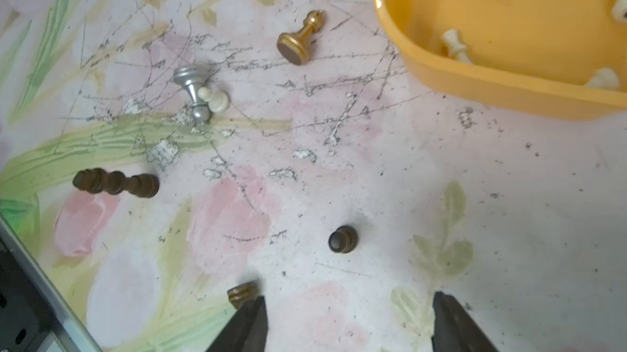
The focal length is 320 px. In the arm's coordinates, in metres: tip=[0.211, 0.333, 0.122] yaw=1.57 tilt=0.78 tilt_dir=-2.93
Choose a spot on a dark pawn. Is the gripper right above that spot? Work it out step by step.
Dark pawn: at (342, 240)
Where the gripper would land: (380, 275)
Gap right in the image ~ -0.019 m
Gap up in the image ~ 0.019 m
Image right, in the arm's axes = (cos(yaw), sin(yaw)) = (cos(1.57), sin(1.57)) = (0.001, 1.000)
Image up, in the arm's axes = (-sin(yaw), cos(yaw)) = (-1.000, 0.001)
Move = gap right * image right + gap up * image up = -0.019 * (0.001, 1.000) + 0.019 * (-1.000, 0.001) = (-0.019, -0.019) m
Goal = tip + move = (0.211, 0.333) + (-0.019, -0.019) = (0.192, 0.314) m
Length of the move = sqrt((-0.019)**2 + (-0.019)**2) = 0.027 m
Lined up (within 0.02 m)? 0.027 >= 0.02, so no
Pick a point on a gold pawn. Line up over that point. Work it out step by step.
Gold pawn: at (301, 38)
Where the gripper would land: (380, 275)
Gap right in the image ~ -0.050 m
Gap up in the image ~ 0.148 m
Image right, in the arm's axes = (cos(yaw), sin(yaw)) = (cos(1.57), sin(1.57)) = (0.001, 1.000)
Image up, in the arm's axes = (-sin(yaw), cos(yaw)) = (-1.000, 0.001)
Move = gap right * image right + gap up * image up = -0.050 * (0.001, 1.000) + 0.148 * (-1.000, 0.001) = (-0.148, -0.050) m
Goal = tip + move = (0.211, 0.333) + (-0.148, -0.050) = (0.063, 0.283) m
Length of the move = sqrt((-0.148)**2 + (-0.050)**2) = 0.156 m
Already lined up (within 0.02 m)? 0.156 >= 0.02, so no
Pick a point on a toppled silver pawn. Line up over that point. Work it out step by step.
Toppled silver pawn: at (189, 87)
Where the gripper would land: (380, 275)
Gap right in the image ~ -0.138 m
Gap up in the image ~ 0.121 m
Image right, in the arm's axes = (cos(yaw), sin(yaw)) = (cos(1.57), sin(1.57)) = (0.001, 1.000)
Image up, in the arm's axes = (-sin(yaw), cos(yaw)) = (-1.000, 0.001)
Move = gap right * image right + gap up * image up = -0.138 * (0.001, 1.000) + 0.121 * (-1.000, 0.001) = (-0.121, -0.138) m
Goal = tip + move = (0.211, 0.333) + (-0.121, -0.138) = (0.090, 0.195) m
Length of the move = sqrt((-0.121)**2 + (-0.138)**2) = 0.184 m
Already lined up (within 0.02 m)? 0.184 >= 0.02, so no
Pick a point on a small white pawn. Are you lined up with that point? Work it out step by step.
Small white pawn: at (214, 98)
Where the gripper would land: (380, 275)
Gap right in the image ~ -0.121 m
Gap up in the image ~ 0.114 m
Image right, in the arm's axes = (cos(yaw), sin(yaw)) = (cos(1.57), sin(1.57)) = (0.001, 1.000)
Image up, in the arm's axes = (-sin(yaw), cos(yaw)) = (-1.000, 0.001)
Move = gap right * image right + gap up * image up = -0.121 * (0.001, 1.000) + 0.114 * (-1.000, 0.001) = (-0.114, -0.121) m
Goal = tip + move = (0.211, 0.333) + (-0.114, -0.121) = (0.097, 0.212) m
Length of the move = sqrt((-0.114)**2 + (-0.121)**2) = 0.166 m
Lined up (within 0.02 m)? 0.166 >= 0.02, so no
